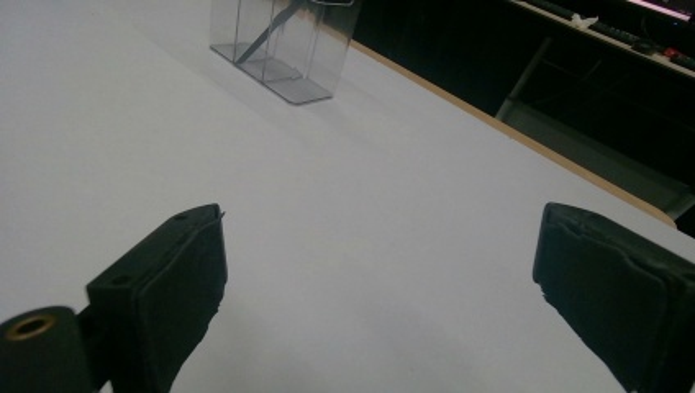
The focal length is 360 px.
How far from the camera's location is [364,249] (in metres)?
0.207

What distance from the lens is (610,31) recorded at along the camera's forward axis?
112.8 centimetres

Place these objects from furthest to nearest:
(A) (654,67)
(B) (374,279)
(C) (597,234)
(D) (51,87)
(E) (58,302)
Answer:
(A) (654,67) > (D) (51,87) > (B) (374,279) > (E) (58,302) > (C) (597,234)

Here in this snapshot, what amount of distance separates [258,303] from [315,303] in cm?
2.7

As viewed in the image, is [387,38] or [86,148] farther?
[387,38]

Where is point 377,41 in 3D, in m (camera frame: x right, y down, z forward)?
(0.151, -0.752, 1.729)

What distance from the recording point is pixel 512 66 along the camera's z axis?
59.50 inches

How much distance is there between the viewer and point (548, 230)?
0.087m

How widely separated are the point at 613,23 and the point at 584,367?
1.564m

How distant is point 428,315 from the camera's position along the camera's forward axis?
0.184 metres

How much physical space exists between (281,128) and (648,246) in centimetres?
24.7

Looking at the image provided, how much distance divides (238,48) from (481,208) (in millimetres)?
257

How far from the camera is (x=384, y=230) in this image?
0.737 feet

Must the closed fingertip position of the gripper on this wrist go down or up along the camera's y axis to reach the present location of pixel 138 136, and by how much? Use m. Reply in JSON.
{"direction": "up", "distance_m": 0.044}

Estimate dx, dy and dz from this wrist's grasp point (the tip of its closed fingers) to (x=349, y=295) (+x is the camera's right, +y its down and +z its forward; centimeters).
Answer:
(-0.7, 4.3, 6.6)

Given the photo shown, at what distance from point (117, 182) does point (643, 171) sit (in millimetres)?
1771

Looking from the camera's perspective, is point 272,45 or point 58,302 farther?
point 272,45

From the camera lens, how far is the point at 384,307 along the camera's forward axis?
17.9cm

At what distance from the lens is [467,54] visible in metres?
1.583

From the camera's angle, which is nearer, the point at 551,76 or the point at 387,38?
the point at 551,76

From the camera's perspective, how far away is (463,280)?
0.210 m

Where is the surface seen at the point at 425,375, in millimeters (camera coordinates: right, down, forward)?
(35, 80, 157)

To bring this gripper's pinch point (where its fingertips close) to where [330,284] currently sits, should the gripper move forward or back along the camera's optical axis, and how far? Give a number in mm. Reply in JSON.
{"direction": "forward", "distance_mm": 68}

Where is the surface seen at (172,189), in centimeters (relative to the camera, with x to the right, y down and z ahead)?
(-9.6, -0.4, 19.7)

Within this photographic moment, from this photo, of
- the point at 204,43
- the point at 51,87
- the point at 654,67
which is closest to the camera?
the point at 51,87

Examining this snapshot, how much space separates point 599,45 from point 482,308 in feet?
3.462

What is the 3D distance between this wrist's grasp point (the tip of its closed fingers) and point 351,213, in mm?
116
